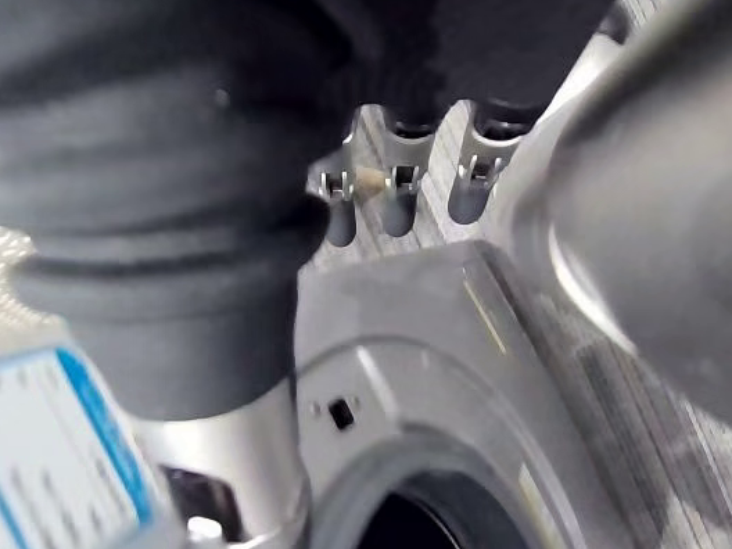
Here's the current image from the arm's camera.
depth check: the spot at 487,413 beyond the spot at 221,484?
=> Yes
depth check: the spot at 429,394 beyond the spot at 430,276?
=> No
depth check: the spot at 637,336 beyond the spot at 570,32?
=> Yes
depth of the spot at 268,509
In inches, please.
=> 2.9 in
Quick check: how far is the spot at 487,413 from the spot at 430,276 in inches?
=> 6.3 in
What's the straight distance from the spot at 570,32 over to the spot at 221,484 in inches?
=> 3.6 in
